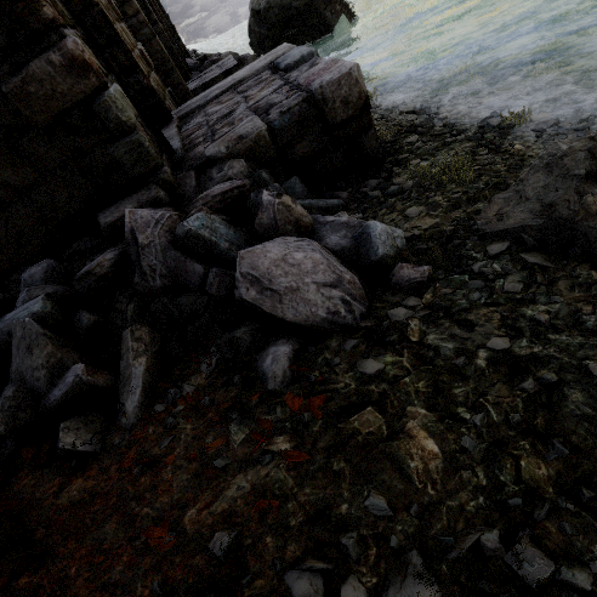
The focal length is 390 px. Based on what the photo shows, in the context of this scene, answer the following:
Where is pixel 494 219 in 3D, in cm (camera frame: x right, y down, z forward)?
(162, -65, 322)

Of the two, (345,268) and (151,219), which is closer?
(345,268)

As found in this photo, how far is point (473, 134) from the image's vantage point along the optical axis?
16.7 feet

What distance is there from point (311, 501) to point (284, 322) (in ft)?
4.09

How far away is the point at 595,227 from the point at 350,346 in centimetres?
178

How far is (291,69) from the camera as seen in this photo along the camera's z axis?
5538 mm

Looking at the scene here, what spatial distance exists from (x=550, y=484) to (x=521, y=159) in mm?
3643

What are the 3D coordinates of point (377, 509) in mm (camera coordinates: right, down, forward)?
(329, 871, 1549)

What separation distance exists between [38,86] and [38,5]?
0.57 meters

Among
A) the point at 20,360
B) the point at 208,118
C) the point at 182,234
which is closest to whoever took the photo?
the point at 20,360

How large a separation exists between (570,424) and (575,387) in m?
0.22

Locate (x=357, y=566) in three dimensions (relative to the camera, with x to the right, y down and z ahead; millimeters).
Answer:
(226, 1023, 1423)

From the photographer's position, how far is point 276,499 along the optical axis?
1.73 meters

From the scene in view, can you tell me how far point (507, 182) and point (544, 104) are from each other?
2.32 m

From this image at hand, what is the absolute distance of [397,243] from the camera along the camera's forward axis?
313 centimetres

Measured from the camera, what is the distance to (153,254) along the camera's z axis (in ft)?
10.5

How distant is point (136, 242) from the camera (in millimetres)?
3179

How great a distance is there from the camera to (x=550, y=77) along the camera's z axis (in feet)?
19.9

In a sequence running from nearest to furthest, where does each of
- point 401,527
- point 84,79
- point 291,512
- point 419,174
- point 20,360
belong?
point 401,527 < point 291,512 < point 20,360 < point 84,79 < point 419,174

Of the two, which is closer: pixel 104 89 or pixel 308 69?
pixel 104 89

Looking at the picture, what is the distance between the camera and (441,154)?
4823 millimetres

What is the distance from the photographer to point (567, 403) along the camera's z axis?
1.75m

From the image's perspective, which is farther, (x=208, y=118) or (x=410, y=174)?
(x=208, y=118)
